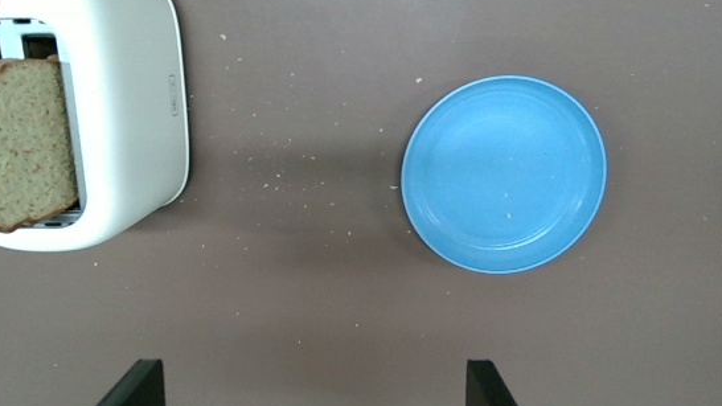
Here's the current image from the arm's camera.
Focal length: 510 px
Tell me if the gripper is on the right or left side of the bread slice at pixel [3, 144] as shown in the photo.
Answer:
Right.
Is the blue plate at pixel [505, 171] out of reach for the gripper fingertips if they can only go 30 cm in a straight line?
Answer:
Yep.
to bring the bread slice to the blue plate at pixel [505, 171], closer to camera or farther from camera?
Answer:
Farther.
